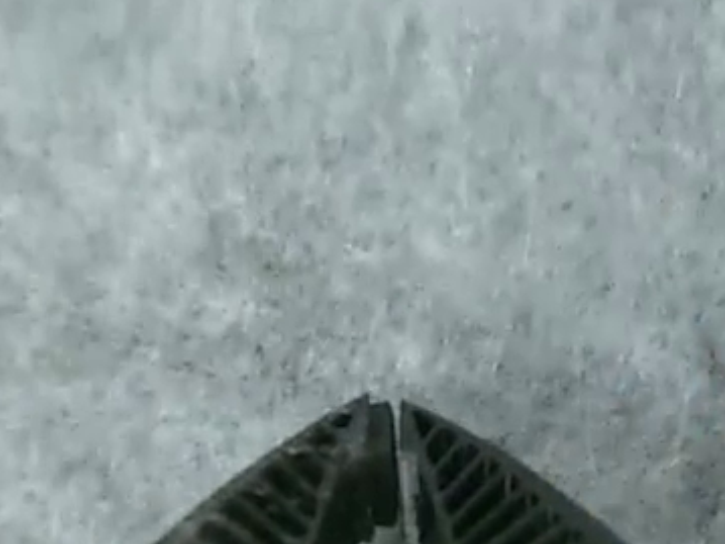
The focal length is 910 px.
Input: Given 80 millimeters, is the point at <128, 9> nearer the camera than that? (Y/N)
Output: N
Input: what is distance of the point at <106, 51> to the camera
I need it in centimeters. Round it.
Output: 14 centimeters
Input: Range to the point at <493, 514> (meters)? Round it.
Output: 0.11 meters
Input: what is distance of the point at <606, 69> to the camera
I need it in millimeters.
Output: 146 millimeters
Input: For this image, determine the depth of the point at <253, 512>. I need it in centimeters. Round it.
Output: 11 centimeters
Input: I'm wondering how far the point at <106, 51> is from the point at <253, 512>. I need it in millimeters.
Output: 73 millimeters
